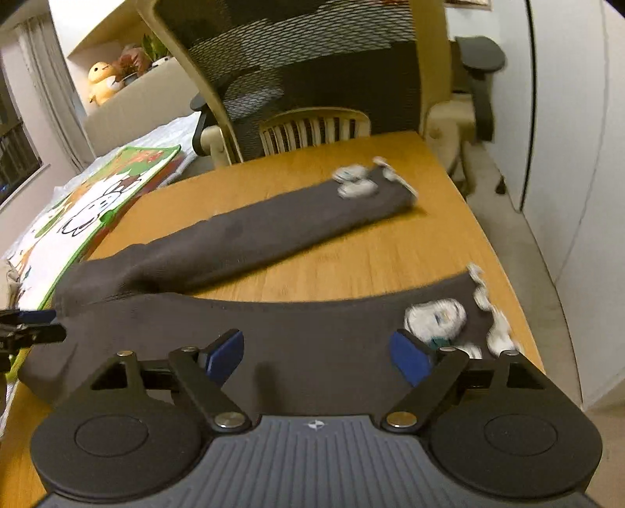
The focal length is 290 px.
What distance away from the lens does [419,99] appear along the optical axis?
1.106 ft

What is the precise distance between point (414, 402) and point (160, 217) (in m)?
0.356

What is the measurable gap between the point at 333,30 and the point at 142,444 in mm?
419

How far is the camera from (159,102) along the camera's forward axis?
1.057 metres

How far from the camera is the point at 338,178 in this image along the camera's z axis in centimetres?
27.1

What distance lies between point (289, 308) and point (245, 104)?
0.352 m

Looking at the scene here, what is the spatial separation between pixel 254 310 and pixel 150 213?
0.254 meters

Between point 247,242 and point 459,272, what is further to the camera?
point 247,242

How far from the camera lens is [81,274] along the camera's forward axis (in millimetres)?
255

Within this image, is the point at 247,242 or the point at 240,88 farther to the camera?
the point at 240,88

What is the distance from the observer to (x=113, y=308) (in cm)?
21.9

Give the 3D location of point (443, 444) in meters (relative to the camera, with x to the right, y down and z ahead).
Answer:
(0.025, 0.035, 0.045)

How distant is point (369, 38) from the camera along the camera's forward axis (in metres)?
0.287

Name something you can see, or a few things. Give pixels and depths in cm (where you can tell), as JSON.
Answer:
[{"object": "white-patterned cuff", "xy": [356, 180], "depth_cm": 26.6}, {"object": "mesh-backed office chair", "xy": [293, 59]}, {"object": "bag", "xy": [90, 211], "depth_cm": 39.6}]

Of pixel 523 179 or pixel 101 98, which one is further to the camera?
pixel 101 98

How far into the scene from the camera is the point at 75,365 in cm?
17.8

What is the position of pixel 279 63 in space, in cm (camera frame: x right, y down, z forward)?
(-5.1, -28.0, 33.3)

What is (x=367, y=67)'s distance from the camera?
322 millimetres
